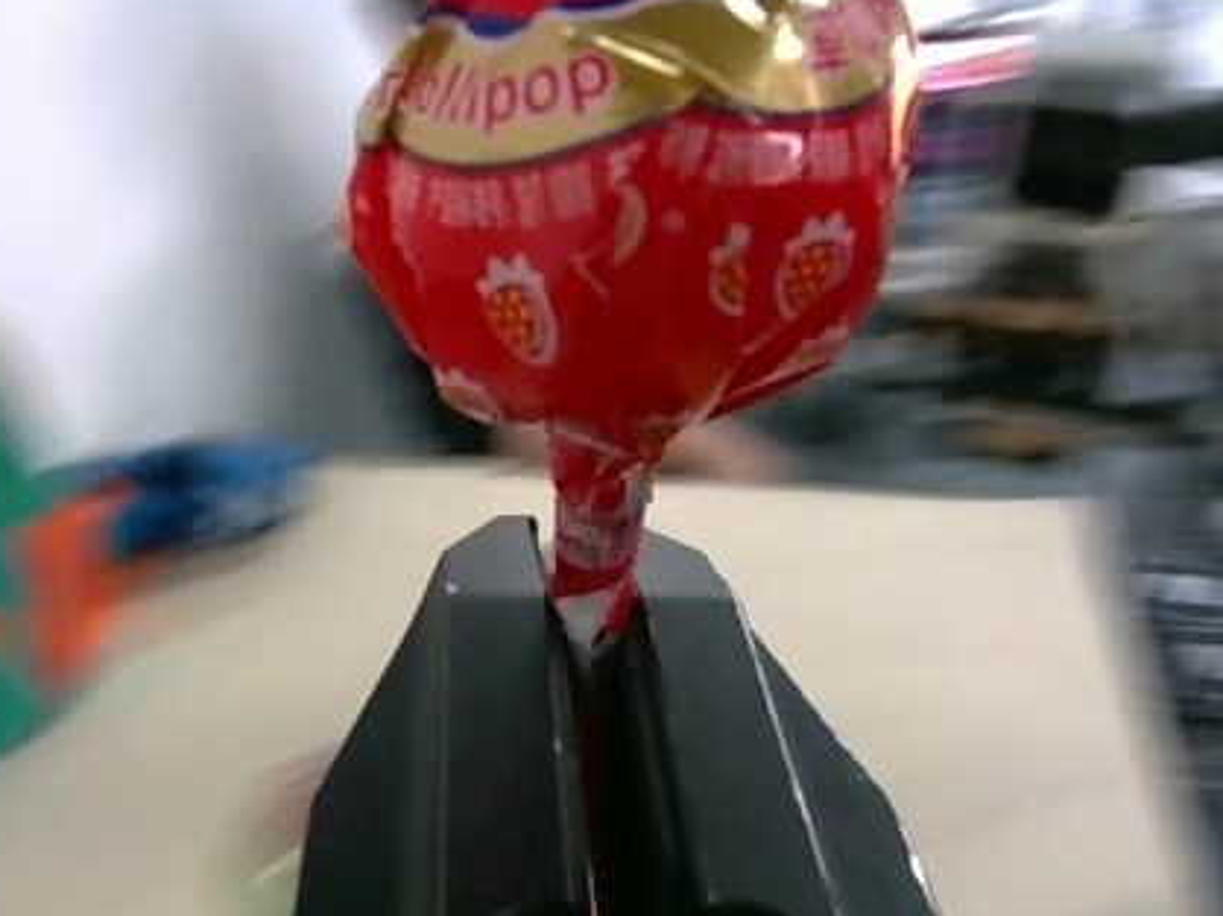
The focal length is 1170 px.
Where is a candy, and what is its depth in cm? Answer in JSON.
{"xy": [630, 200], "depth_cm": 6.7}
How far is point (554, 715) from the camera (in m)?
0.069
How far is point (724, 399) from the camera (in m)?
0.073
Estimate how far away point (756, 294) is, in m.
0.070
